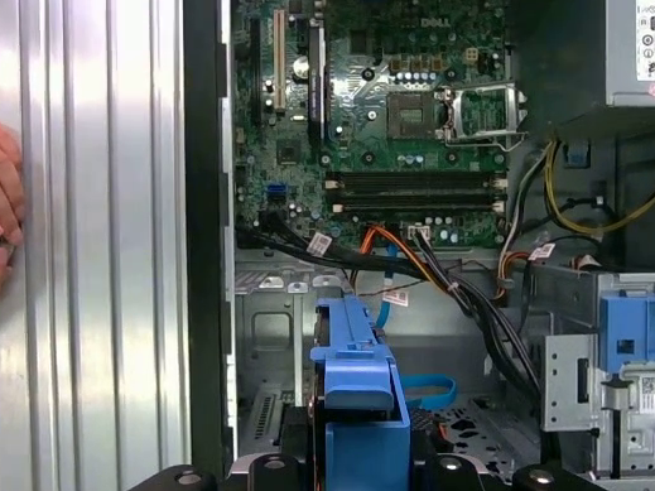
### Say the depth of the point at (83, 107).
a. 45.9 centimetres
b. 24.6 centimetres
a

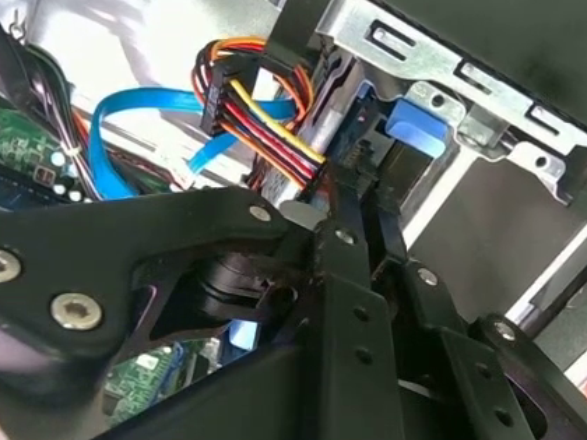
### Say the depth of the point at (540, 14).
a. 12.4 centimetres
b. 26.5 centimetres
a

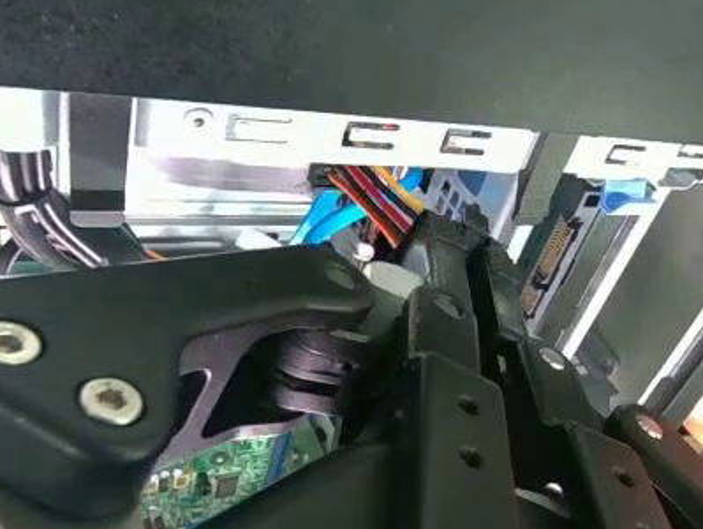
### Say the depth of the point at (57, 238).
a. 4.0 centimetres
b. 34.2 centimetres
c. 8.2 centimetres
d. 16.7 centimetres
d

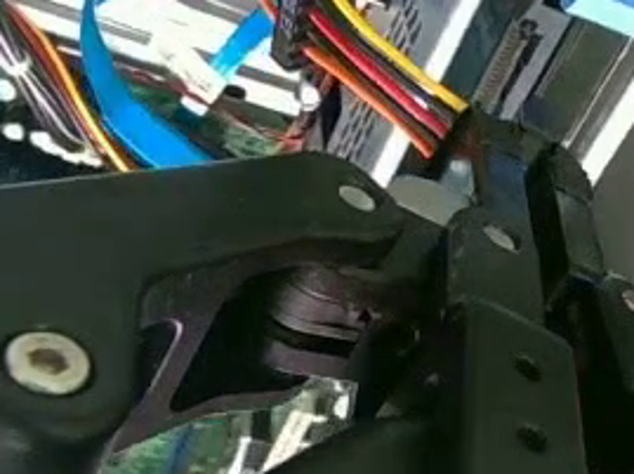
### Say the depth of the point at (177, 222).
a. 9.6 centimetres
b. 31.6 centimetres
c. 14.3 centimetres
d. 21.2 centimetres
a

